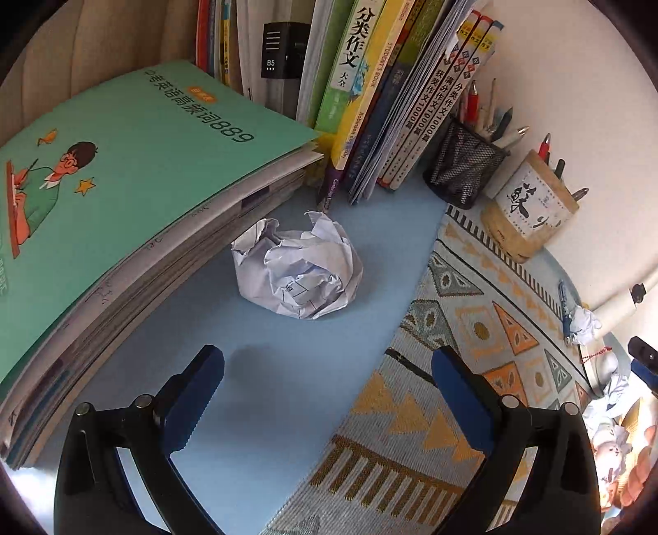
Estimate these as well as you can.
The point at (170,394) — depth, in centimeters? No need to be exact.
approximately 7 cm
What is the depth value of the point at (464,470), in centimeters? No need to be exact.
approximately 11 cm
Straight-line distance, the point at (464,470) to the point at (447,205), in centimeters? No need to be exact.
approximately 27 cm
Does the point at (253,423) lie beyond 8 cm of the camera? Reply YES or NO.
YES
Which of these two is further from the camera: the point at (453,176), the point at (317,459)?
the point at (453,176)
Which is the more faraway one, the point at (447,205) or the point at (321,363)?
the point at (447,205)
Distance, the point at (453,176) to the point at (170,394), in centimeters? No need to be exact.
approximately 32 cm
